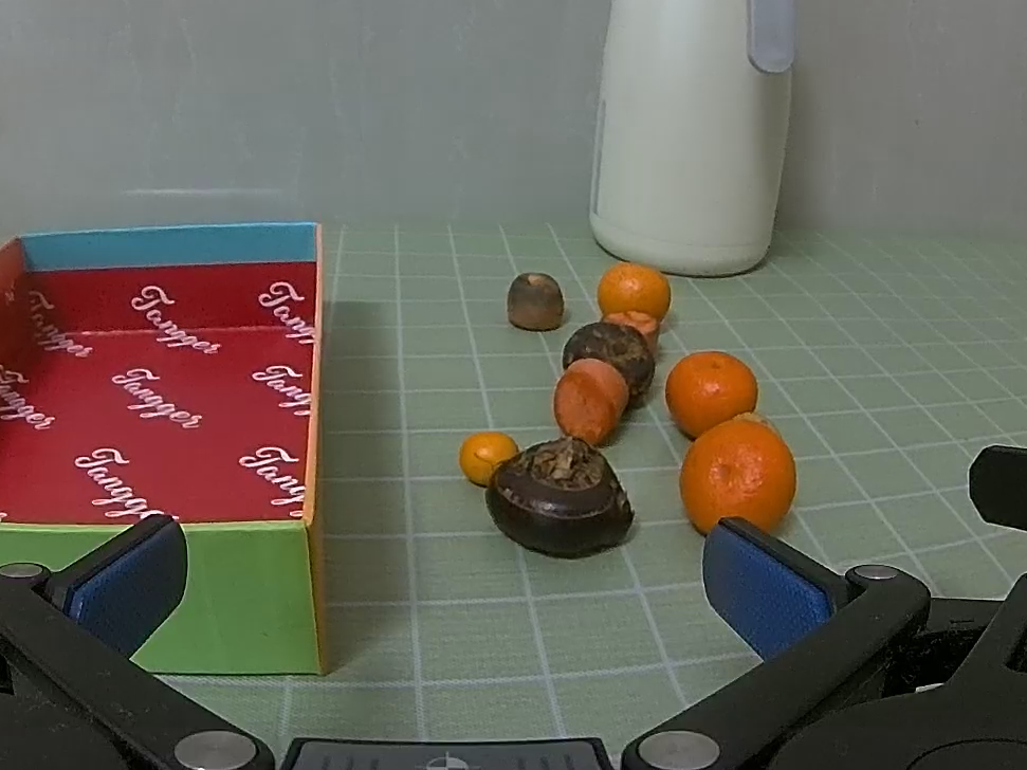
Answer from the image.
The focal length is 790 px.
Question: At the same range, which of the dark wrinkled fruit at <556, 497> or the white thermos jug would return more points to a depth camera?
Answer: The white thermos jug.

Question: Suppose a life-size photo of the dark wrinkled fruit at <556, 497> is scaled to the real-world size of the white thermos jug. Does it get reduced?
Answer: No.

Question: Moving the white thermos jug away from the photo's centre by pulling: which side is the puller on, left or right?
Answer: Right.

Question: From the camera's view, which of the two is not the leftmost: the dark wrinkled fruit at <556, 497> or the biggest orange at <739, 469>?
Answer: The biggest orange.

Question: If this photo were flipped vertically, which side would the colourful box at <98, 383> be on, left or right?
Answer: Left.

Question: If the image were mistakenly rotated a full 360 degrees, which side of centre would the white thermos jug land on, left or right?
Answer: Right.

